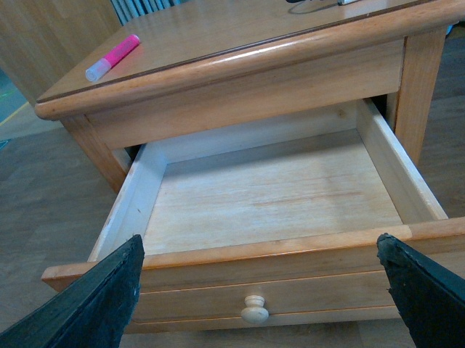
tool-frame move to the pink marker: Left 16 centimetres, up 2 centimetres, forward 32 centimetres
measured fingertip distance to the drawer at column 270, row 208: 30 centimetres
